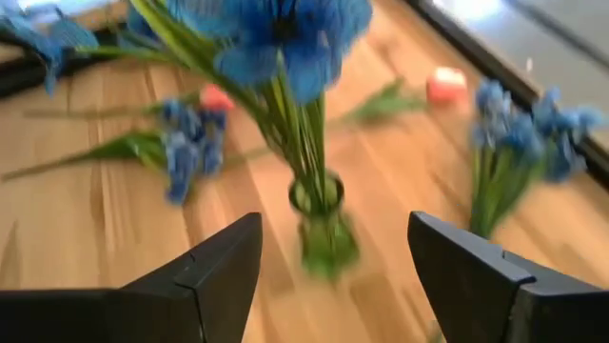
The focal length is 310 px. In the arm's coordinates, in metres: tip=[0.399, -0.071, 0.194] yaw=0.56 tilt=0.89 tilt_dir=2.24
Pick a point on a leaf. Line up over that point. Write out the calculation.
Leaf: at (138, 146)
Going straight down, the gripper lands at: (352, 302)
Offset right in the image ≈ -0.241 m
Offset up in the image ≈ 0.170 m
Image right, in the arm's axes = (cos(yaw), sin(yaw)) = (cos(0.56), sin(0.56)) = (0.847, 0.531)
Image up, in the arm's axes = (-sin(yaw), cos(yaw)) = (-0.531, 0.847)
Move = offset right × image right + offset up × image up = -0.241 × (0.847, 0.531) + 0.170 × (-0.531, 0.847) = (-0.294, 0.016) m
Target = tip + move = (0.399, -0.071) + (-0.294, 0.016) = (0.105, -0.055) m
Length of the move = √((-0.294)² + 0.016²) = 0.294 m
Already lined up (within 0.02 m)? 0.294 ≥ 0.02, so no
